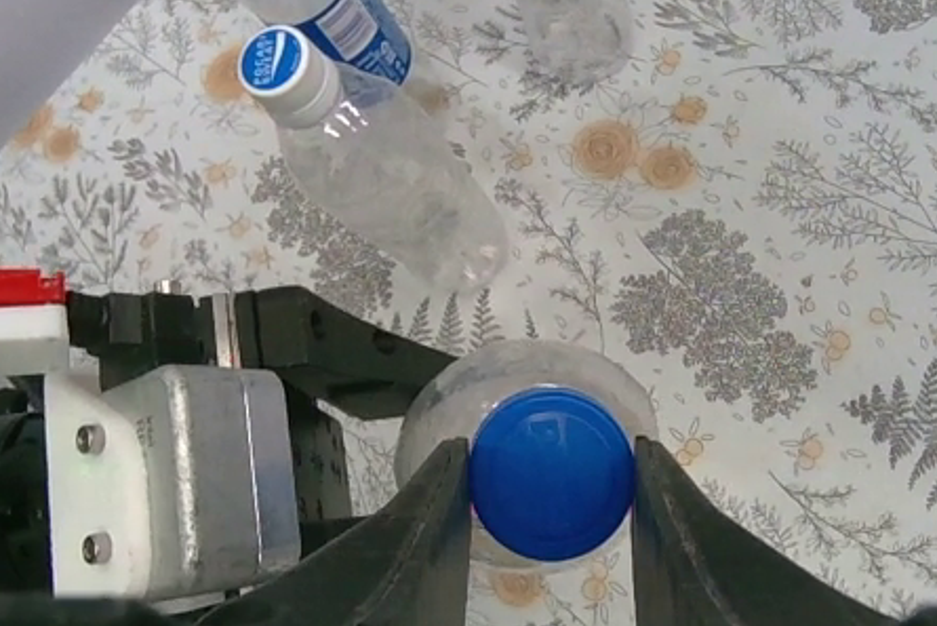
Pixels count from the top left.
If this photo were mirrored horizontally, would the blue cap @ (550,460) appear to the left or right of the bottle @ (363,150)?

Left.

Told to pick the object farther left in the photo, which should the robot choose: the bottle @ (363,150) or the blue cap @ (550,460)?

The bottle.

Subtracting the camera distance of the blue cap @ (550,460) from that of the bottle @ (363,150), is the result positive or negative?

Positive.

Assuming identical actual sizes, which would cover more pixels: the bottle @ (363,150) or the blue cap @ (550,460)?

The blue cap.

